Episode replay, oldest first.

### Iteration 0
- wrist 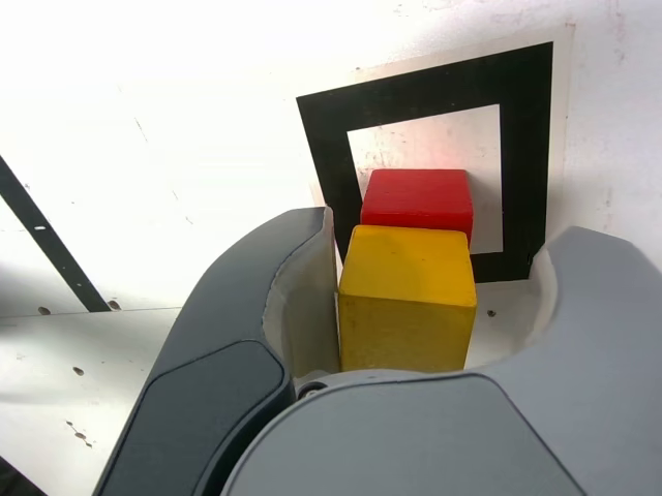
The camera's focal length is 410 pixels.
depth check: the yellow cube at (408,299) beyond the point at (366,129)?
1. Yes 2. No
2
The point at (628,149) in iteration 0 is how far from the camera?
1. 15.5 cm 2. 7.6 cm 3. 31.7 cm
1

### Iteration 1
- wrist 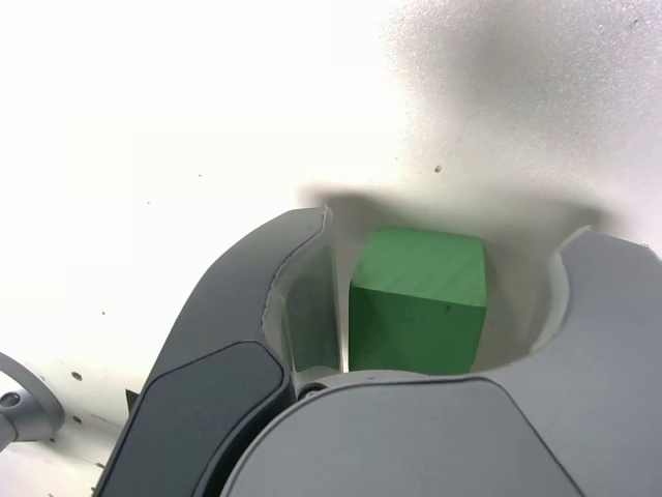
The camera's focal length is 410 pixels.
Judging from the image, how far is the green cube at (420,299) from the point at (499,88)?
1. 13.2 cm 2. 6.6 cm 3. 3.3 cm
2

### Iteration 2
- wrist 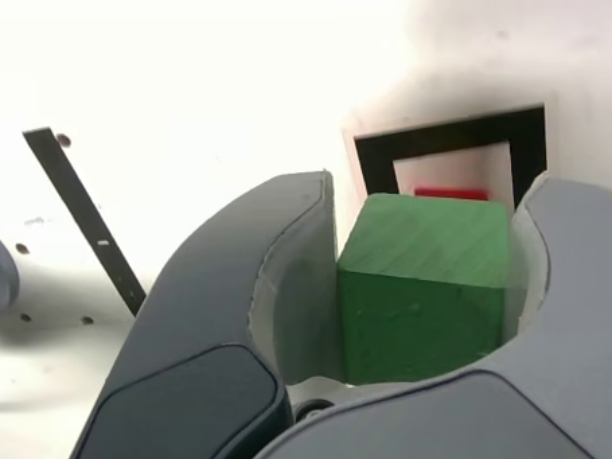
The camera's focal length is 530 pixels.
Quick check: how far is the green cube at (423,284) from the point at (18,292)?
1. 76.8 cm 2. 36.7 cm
2
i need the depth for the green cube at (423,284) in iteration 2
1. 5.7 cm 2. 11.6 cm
2
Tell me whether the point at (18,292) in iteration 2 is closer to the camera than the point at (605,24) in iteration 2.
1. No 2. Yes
1
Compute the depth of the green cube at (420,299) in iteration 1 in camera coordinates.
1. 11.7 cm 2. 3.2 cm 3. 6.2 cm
1
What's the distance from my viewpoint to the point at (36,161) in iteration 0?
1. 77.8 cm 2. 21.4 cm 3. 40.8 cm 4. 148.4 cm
2
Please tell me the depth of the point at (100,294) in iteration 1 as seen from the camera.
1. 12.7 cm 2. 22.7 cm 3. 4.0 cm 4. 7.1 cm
2
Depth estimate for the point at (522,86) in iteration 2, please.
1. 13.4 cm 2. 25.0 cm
2
